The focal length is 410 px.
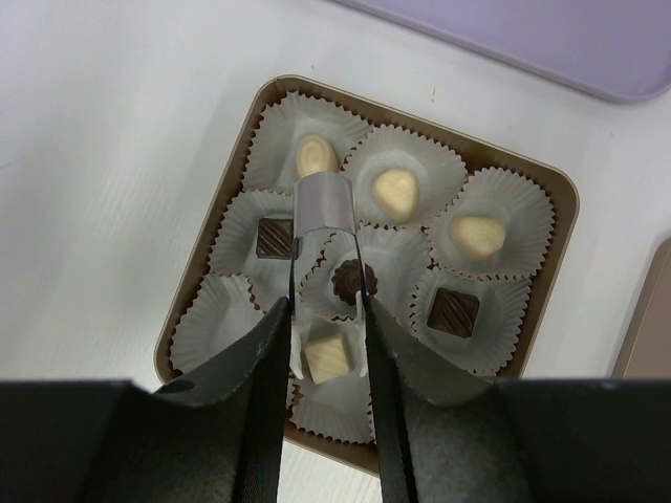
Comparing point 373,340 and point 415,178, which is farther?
point 415,178

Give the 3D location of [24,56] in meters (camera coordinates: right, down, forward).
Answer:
(-0.220, -0.140, 0.290)

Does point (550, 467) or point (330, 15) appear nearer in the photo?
point (550, 467)

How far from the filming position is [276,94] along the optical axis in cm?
23.4

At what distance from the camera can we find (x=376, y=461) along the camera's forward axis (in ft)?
0.73

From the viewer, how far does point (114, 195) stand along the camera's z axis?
280mm

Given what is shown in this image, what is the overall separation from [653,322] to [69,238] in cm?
38.7

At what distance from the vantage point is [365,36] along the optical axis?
281mm

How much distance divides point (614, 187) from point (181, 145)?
292mm

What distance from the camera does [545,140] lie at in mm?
271

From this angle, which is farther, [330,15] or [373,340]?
[330,15]

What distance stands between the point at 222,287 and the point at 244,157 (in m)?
0.08

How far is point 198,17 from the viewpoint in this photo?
0.941 ft

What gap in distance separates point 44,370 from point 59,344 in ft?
0.07

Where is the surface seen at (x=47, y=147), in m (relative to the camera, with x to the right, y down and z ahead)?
(-0.200, -0.074, 0.284)

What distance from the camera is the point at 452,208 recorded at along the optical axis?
24.2cm

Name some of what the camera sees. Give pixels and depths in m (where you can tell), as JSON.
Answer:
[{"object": "pale chocolate", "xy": [326, 354]}, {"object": "brown box", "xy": [197, 268], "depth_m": 0.235}]

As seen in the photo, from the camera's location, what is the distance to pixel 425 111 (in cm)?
27.7
